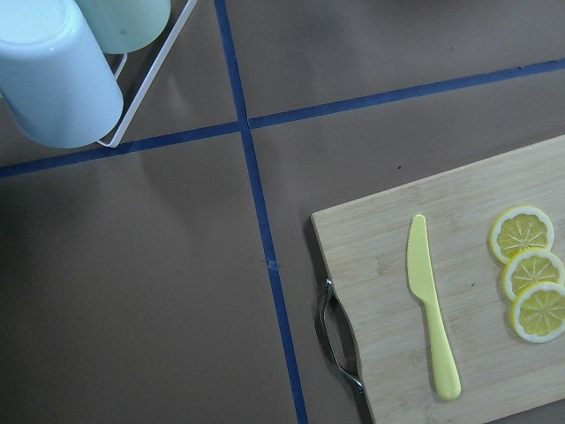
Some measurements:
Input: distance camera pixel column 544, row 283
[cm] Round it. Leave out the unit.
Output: 38
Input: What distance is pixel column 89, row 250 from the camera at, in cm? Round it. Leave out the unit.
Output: 39
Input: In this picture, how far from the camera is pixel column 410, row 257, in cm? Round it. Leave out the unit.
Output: 38
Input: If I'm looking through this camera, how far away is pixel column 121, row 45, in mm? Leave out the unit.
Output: 289
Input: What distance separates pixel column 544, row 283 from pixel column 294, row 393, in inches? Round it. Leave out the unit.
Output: 10
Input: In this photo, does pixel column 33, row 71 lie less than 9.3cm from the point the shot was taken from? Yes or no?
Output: No.
